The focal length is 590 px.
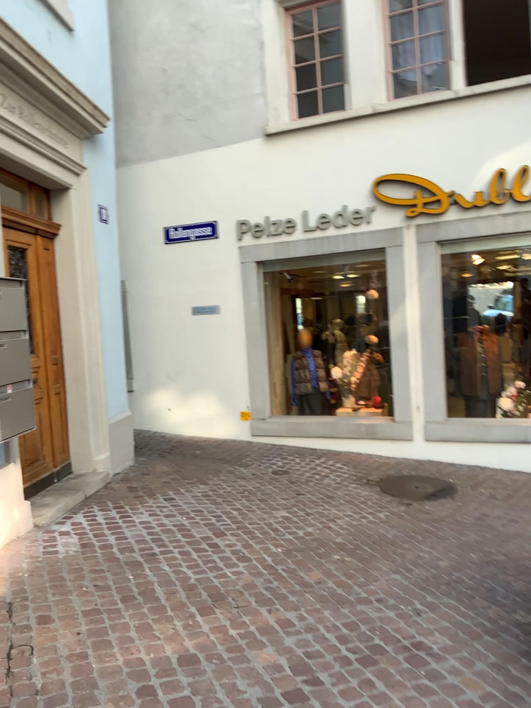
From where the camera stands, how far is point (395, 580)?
11.4 ft

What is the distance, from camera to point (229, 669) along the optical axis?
2494mm

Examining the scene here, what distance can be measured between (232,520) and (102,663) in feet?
6.40

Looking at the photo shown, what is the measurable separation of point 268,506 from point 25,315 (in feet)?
7.84

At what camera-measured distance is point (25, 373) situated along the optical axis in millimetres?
3564

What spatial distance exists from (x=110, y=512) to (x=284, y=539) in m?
1.32

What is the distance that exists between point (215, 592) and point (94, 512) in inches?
60.1

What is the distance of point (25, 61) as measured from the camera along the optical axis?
13.3 ft

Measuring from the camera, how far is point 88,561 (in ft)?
11.5

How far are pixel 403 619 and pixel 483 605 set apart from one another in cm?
53

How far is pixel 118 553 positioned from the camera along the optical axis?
3.64m

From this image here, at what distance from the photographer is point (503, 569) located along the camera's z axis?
12.3ft

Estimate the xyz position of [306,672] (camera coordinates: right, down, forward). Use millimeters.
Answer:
(171, 1355, 2508)

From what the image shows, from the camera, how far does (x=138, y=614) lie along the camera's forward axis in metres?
2.91

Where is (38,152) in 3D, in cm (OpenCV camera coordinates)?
(-167, -147, 435)

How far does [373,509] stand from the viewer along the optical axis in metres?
4.87

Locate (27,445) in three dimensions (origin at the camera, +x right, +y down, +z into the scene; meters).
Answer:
(-1.84, 0.72, 4.55)
